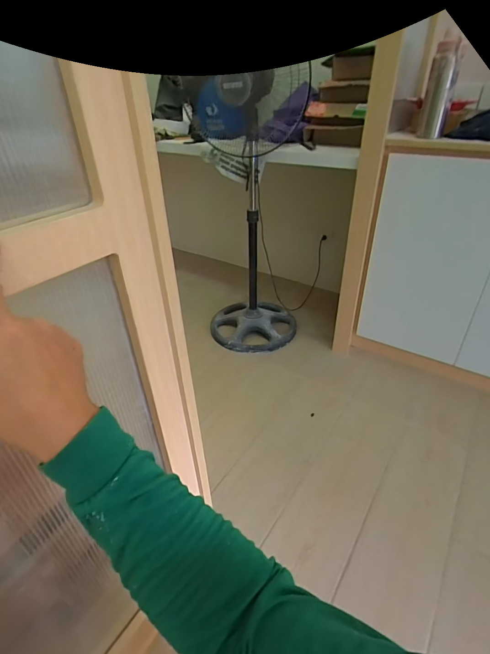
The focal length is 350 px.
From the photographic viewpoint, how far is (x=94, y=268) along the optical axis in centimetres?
41.8

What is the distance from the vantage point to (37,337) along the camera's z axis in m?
0.27

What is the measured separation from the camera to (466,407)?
1.20m

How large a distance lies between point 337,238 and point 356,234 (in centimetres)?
48.2

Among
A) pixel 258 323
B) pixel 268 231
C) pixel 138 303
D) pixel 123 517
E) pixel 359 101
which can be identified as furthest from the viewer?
pixel 268 231

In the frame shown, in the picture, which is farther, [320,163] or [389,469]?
[320,163]

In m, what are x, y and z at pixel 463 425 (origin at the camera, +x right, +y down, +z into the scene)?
(0.735, 0.332, 1.193)

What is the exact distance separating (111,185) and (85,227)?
5.3 centimetres

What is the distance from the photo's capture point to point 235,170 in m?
1.36

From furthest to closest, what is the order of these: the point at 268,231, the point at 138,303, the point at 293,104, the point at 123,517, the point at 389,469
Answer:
the point at 268,231 > the point at 293,104 > the point at 389,469 > the point at 138,303 > the point at 123,517

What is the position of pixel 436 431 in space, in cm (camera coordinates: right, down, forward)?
(66.7, 36.2, 123.5)

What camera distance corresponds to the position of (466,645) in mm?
743

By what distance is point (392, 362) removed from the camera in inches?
57.06

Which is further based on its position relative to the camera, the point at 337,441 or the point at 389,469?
the point at 337,441

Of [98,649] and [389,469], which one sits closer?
[98,649]

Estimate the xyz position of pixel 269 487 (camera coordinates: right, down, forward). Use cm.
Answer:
(7.6, 50.1, 110.4)

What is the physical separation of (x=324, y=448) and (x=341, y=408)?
0.692 ft

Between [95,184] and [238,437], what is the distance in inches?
39.80

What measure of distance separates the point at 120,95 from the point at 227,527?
0.43 meters

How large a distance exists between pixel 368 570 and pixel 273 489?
0.33 metres

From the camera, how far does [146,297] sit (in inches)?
18.42

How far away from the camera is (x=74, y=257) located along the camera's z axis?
36.7 centimetres

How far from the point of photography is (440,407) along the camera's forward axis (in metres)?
1.26
